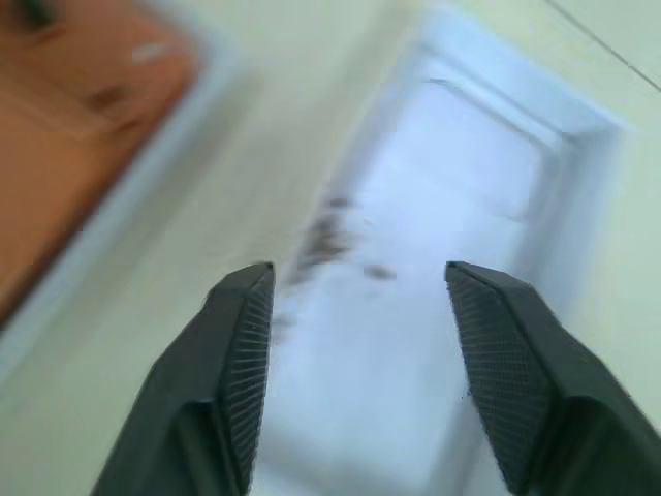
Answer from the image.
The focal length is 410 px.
Input: Depth difference? the spot at 503,195 vs. the spot at 279,107.
Output: 25 millimetres
Input: Please report the distance between the lens and the spot at 513,97.
Output: 198 millimetres
Input: closer one? the spot at 194,244 / the spot at 366,193
Output: The spot at 194,244
Input: I want to know how far the spot at 240,386 is from the camera.
Output: 66 millimetres
Input: I'd like the distance from the camera to the spot at 399,158.
Output: 180 millimetres
Input: How distant is the spot at 513,97 from the spot at 366,193?
Output: 94 millimetres
